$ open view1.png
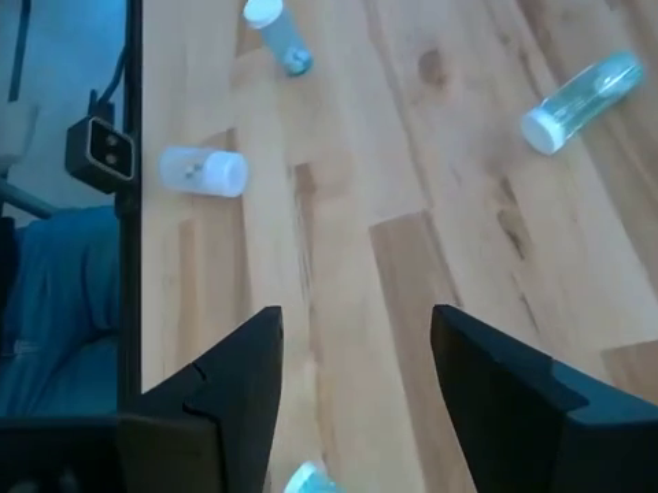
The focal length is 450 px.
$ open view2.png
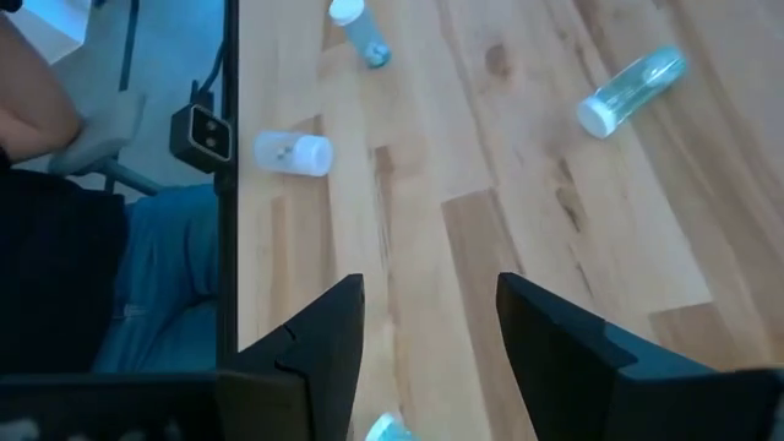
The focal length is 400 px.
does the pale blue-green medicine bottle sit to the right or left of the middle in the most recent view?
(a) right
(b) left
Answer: (a)
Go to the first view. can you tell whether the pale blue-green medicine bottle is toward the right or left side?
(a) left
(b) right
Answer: (b)
